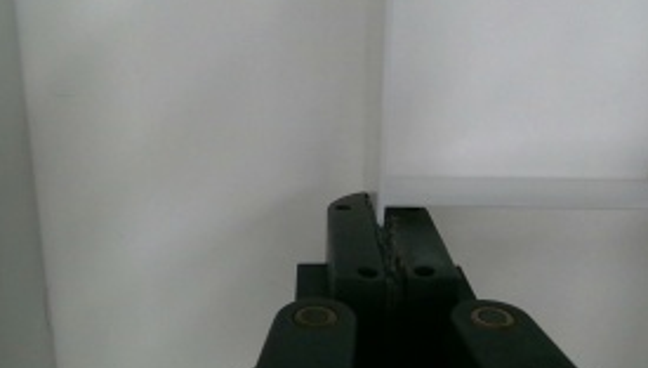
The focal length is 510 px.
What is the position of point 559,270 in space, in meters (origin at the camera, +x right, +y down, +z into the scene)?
(0.081, 0.030, 0.173)

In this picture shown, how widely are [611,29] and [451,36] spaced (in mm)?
52

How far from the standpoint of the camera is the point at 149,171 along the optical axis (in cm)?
17.5

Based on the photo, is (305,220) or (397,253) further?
(305,220)

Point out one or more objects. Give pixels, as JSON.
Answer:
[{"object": "cross wall", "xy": [585, 192]}]

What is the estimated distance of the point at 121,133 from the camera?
17.4cm

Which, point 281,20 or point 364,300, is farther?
point 281,20

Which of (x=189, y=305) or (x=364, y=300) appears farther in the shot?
(x=189, y=305)

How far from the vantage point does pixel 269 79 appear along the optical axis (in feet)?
0.559

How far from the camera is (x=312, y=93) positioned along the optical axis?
0.555ft

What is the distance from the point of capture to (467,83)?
0.166m

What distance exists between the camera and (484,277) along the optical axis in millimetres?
173

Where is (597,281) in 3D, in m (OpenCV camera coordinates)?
(0.095, 0.034, 0.174)

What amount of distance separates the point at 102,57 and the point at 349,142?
0.283ft

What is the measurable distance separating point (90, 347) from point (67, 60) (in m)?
0.100

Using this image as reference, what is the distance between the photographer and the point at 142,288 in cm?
17.9

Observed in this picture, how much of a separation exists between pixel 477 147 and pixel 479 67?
0.084 ft

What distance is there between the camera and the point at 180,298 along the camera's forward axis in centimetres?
18.0
